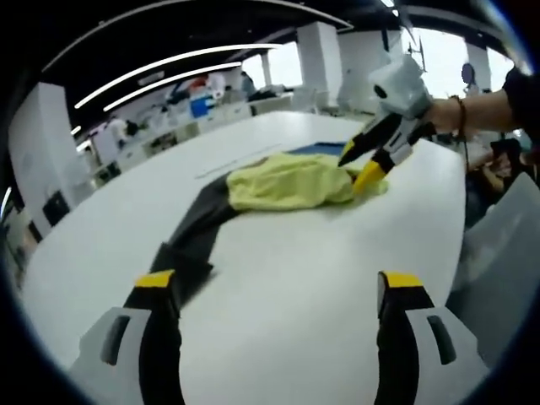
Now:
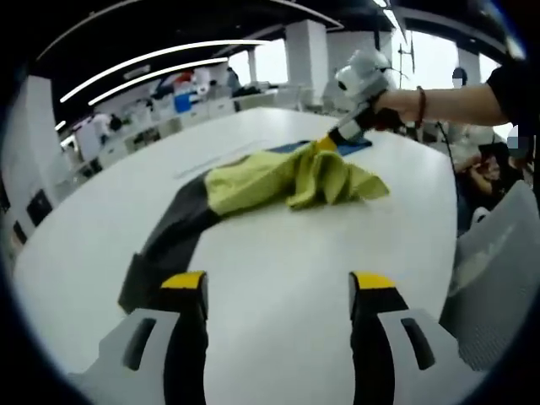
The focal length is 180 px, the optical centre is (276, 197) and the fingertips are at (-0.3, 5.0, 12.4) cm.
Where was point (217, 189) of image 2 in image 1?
[237, 188]
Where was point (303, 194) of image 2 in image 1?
[321, 193]
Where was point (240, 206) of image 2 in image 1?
[261, 203]
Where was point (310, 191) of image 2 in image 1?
[327, 189]
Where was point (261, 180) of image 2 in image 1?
[282, 180]
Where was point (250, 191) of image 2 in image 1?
[270, 190]
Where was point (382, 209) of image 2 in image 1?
[396, 207]
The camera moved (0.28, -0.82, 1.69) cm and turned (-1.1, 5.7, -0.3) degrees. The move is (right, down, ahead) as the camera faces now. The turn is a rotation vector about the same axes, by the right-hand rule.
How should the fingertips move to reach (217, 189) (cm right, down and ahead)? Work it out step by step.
In image 1: (237, 188)
Lens distortion: small
With the camera's turn undone = (237, 188) rotated by (1.1, -5.7, 0.3) degrees = (218, 184)
Disparity in y = 184 − 189 = -5 px, too small to triangulate
Depth by eye ≈ 32.8 cm
Right of the camera ≈ -11.3 cm
Down from the camera ≈ -1.6 cm
From the fingertips = (right, down, depth) − fingertips = (-11.3, -1.6, 32.8) − (-0.3, 5.0, 12.4) = (-11.0, -6.6, 20.4) cm
Between the fingers? no
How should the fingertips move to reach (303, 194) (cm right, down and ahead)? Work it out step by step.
In image 1: (321, 193)
Lens distortion: small
With the camera's turn undone = (321, 193) rotated by (1.1, -5.7, 0.3) degrees = (302, 190)
Disparity in y = 190 − 194 = -4 px, too small to triangulate
Depth by eye ≈ 27.9 cm
Right of the camera = (x − centre x) × depth / focal length = (303 − 276) × 27.9 / 180 = 4.2 cm
Down from the camera = (y − centre y) × depth / focal length = (194 − 197) × 27.9 / 180 = -0.5 cm
From the fingertips = (right, down, depth) − fingertips = (4.2, -0.5, 27.9) − (-0.3, 5.0, 12.4) = (4.5, -5.5, 15.5) cm
Between the fingers? no
